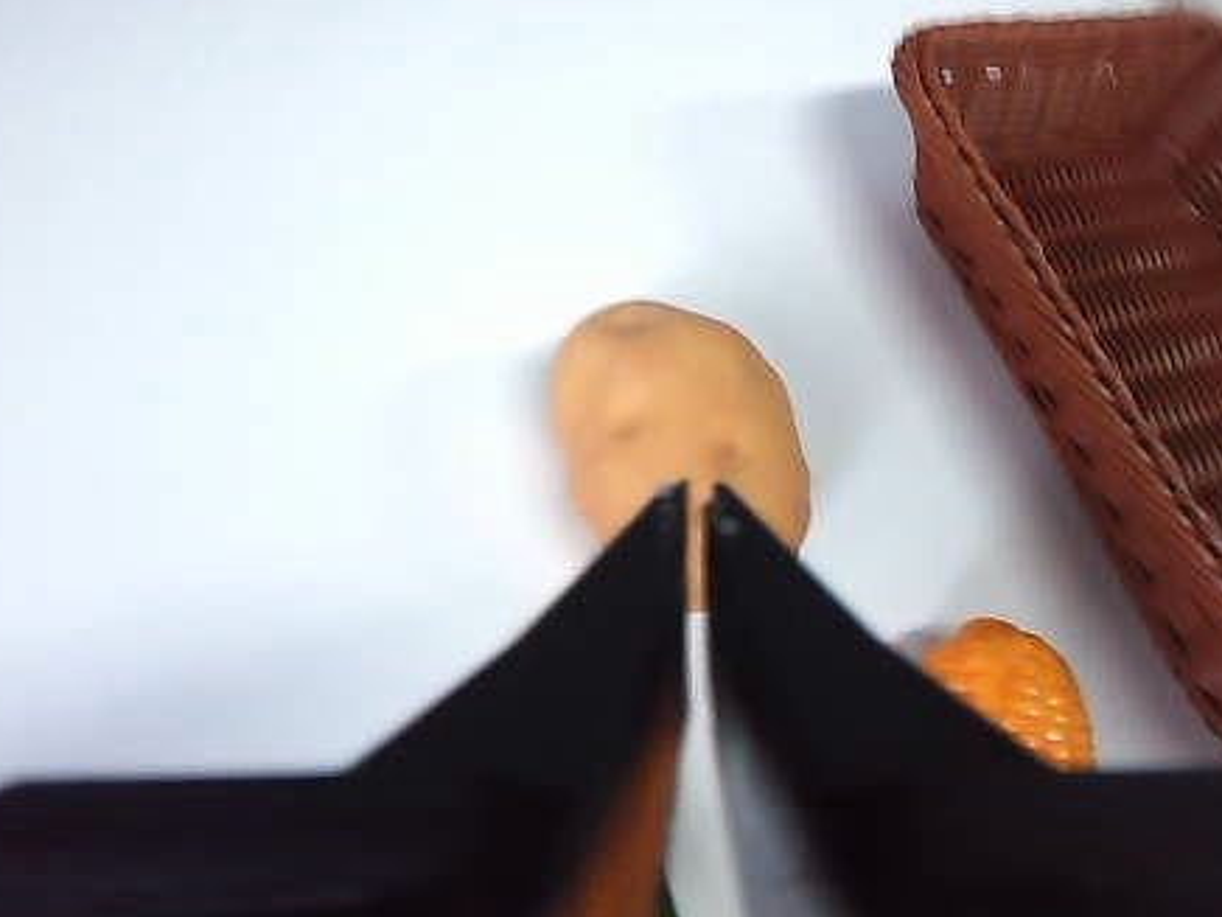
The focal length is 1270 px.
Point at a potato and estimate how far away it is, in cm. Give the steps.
Pixel: (665, 396)
Opposite edges: (581, 506), (777, 375)
Apparent size = sqrt((777 - 581)^2 + (506 - 375)^2) = 236 px
Real size ≈ 6.4 cm
Depth = focal length * real size / apparent size = 1270 * 6.4 / 236 = 34.4 cm
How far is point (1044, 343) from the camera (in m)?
0.39
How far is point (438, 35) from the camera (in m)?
0.48
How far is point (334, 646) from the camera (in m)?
0.33
